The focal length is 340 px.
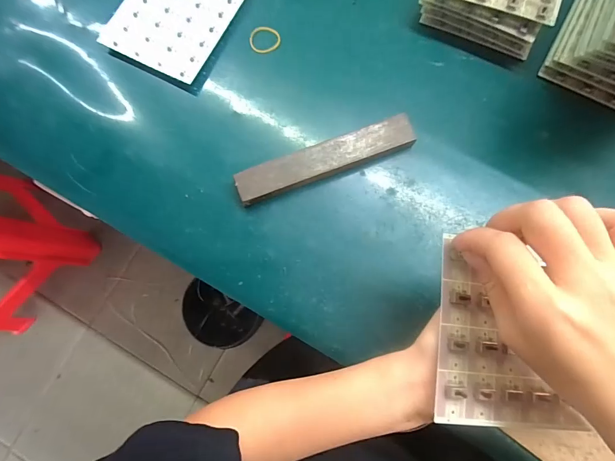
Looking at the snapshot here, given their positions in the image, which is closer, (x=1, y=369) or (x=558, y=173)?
(x=558, y=173)

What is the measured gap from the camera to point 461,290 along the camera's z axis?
0.236m

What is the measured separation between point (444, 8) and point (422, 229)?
240mm

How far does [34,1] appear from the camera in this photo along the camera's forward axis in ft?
1.298

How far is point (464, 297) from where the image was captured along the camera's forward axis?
0.229 m

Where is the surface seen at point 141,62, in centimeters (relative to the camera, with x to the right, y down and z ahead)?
(-18.6, -18.8, 37.7)

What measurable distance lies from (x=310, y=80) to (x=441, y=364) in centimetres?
31.3

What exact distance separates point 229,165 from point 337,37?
0.641 ft

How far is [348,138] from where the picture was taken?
347 mm

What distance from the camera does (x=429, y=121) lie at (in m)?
0.368

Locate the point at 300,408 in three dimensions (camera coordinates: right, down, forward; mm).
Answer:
(-6, 144, 273)

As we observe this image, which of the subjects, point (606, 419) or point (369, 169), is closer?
point (606, 419)

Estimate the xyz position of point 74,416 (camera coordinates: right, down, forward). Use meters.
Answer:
(-0.700, 0.559, 1.011)

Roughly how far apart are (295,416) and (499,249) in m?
0.200

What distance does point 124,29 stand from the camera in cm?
38.5

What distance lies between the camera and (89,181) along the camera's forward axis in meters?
0.355

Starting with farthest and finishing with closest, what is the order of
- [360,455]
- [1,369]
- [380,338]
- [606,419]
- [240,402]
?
[1,369] → [360,455] → [380,338] → [240,402] → [606,419]

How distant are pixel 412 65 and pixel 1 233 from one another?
956 mm

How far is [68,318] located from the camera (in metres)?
1.011

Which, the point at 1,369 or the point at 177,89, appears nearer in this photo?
the point at 177,89

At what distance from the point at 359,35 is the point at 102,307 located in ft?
3.477

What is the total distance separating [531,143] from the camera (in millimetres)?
362

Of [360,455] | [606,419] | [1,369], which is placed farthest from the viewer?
[1,369]
